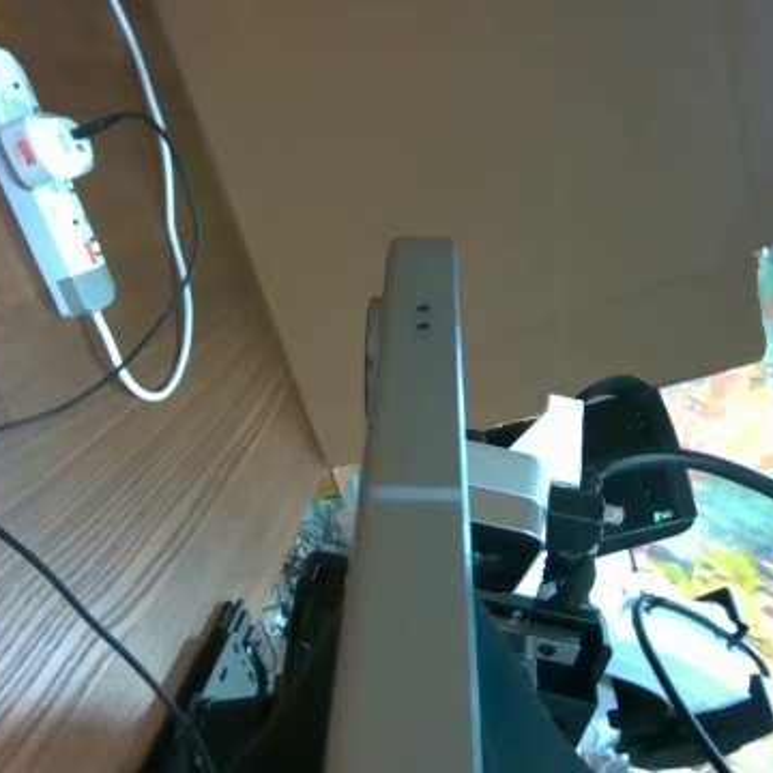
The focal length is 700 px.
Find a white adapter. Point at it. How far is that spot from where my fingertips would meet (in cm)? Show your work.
Where the fingertips would meet: pixel (411, 634), depth ≈ 9.5 cm
White adapter: pixel (22, 132), depth ≈ 49.2 cm
Forward = object depth - fingertip depth = 49.2 - 9.5 = 39.7 cm
Right of the fingertips ≈ -28.1 cm
Down from the fingertips ≈ -21.6 cm
Straight-line distance = sqrt(forward^2 + right^2 + down^2) = sqrt(39.7^2 + (-28.1)^2 + (-21.6)^2) = 53.2 cm
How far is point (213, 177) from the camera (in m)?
0.905
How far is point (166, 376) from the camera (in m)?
0.684
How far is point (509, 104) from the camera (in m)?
0.866
